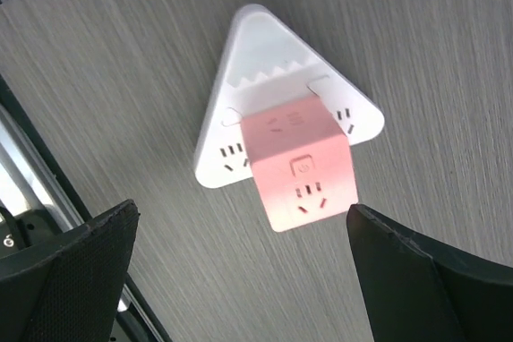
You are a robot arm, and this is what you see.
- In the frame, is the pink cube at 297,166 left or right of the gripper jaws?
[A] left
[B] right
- B
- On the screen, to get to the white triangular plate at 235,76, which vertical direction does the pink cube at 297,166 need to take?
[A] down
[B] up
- B
